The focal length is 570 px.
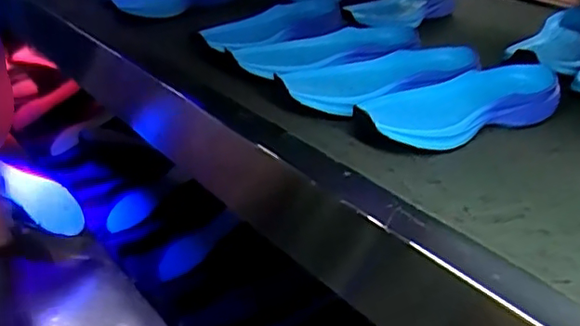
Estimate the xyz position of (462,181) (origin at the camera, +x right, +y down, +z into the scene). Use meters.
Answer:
(0.148, 0.016, 0.494)

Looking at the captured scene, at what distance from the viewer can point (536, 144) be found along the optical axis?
573 mm

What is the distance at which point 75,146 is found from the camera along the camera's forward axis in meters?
1.460

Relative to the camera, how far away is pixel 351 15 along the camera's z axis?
2.874 feet

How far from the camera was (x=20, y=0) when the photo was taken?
1021 mm

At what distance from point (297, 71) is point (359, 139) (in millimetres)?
143

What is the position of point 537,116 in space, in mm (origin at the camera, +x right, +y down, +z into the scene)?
(258, -48, 600)

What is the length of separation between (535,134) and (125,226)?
83.2cm

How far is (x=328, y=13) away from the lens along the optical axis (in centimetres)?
83.5

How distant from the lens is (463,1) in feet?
3.770

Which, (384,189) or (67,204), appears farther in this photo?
(67,204)

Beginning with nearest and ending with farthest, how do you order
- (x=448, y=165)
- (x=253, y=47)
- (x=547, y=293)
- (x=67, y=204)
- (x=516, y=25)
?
(x=547, y=293) → (x=448, y=165) → (x=253, y=47) → (x=67, y=204) → (x=516, y=25)

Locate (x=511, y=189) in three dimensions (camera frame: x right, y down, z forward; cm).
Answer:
(18.8, 2.2, 48.6)

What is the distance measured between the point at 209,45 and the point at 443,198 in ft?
1.232

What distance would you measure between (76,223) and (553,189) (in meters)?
0.790

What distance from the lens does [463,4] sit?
1.132 meters

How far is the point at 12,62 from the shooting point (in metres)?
1.753

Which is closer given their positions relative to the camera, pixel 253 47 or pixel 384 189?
pixel 384 189

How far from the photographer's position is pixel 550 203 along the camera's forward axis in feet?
1.551

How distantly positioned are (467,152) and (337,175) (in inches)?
5.47

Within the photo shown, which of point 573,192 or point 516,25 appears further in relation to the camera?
point 516,25

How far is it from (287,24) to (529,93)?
0.356 metres

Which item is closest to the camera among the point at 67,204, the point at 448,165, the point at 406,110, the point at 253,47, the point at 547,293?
the point at 547,293
